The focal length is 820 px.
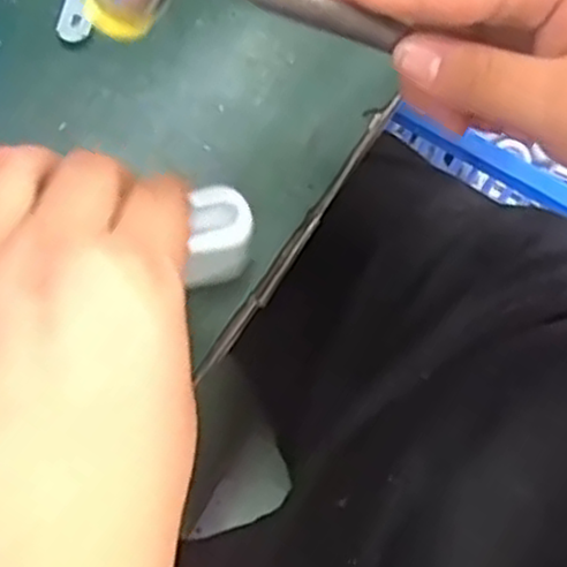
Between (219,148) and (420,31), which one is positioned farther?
(219,148)

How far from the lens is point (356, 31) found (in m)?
0.285

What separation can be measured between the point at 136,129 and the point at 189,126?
0.078ft

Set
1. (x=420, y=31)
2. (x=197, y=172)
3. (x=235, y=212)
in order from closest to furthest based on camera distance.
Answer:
(x=420, y=31) < (x=235, y=212) < (x=197, y=172)

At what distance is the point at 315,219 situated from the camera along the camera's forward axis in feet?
1.200

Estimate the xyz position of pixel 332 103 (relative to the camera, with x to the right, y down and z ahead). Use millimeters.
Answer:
(23, -83, 376)

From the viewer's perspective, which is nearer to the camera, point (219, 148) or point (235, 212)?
point (235, 212)

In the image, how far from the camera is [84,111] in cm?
37.2

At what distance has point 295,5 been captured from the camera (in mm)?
273

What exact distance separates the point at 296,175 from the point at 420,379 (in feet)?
0.492

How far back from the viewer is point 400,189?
0.529 meters

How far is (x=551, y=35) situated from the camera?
27.5 centimetres

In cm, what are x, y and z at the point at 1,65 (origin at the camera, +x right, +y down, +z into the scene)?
(-12.8, -10.0, 37.6)

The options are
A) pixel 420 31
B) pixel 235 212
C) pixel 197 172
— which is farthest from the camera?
pixel 197 172

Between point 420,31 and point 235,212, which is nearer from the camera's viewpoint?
point 420,31

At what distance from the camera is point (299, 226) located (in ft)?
1.185

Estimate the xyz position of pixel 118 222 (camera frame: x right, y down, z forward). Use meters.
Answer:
(-0.051, -0.019, 0.255)

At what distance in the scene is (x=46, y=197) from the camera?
0.256m

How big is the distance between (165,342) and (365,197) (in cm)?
31.6

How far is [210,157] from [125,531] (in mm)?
189

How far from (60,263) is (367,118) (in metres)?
0.186

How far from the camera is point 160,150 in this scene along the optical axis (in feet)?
1.204

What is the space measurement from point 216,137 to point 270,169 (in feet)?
0.094
